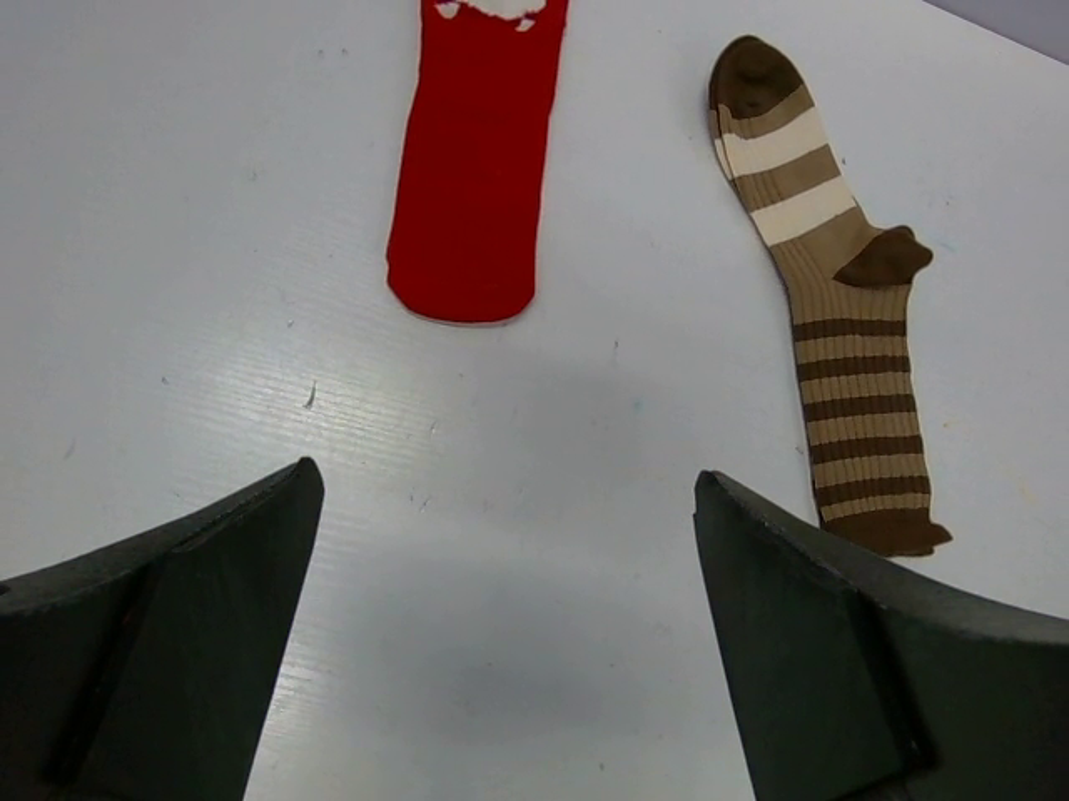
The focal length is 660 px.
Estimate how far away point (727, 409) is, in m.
0.379
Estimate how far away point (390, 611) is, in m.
0.325
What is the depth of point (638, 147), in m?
0.389
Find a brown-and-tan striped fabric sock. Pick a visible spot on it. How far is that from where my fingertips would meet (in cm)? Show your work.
Where the fingertips would meet: pixel (506, 482), depth ≈ 14.9 cm
Brown-and-tan striped fabric sock: pixel (847, 271), depth ≈ 40.0 cm
Forward = object depth - fingertip depth = 40.0 - 14.9 = 25.1 cm
Right of the fingertips ≈ 20.0 cm
Down from the fingertips ≈ -10.0 cm
Total distance = √(forward² + right² + down²) = √(25.1² + 20.0² + (-10.0)²) = 33.6 cm
